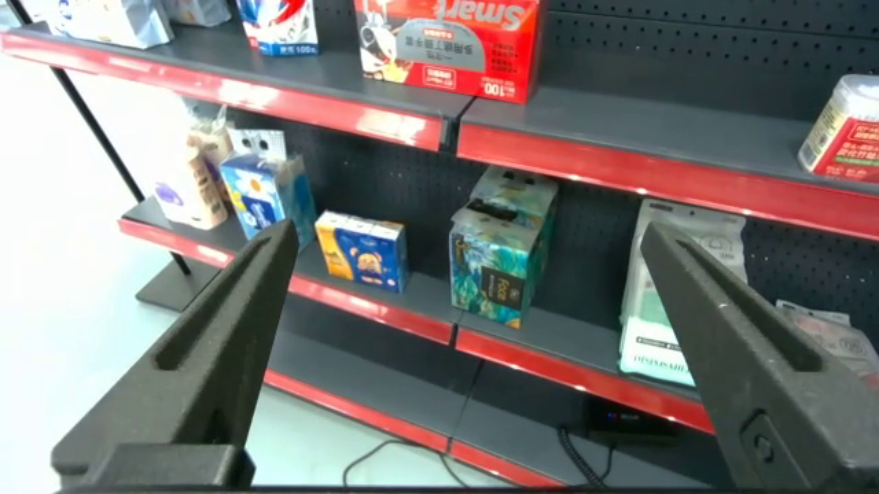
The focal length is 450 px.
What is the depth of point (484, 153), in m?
0.532
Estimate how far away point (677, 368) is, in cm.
70.1
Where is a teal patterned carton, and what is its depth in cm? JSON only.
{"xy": [501, 261], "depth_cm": 69.9}
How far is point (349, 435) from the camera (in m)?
1.129
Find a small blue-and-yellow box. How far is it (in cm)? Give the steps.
Position in the image: (360, 250)
Edges: (320, 244), (406, 259)
Size in pixels = sqrt((406 - 320)^2 + (259 - 244)^2) = 87 px
Physical size: about 16.0 cm
Depth = focal length * physical size / size in pixels = 450 * 16.0 / 87 = 82.8 cm
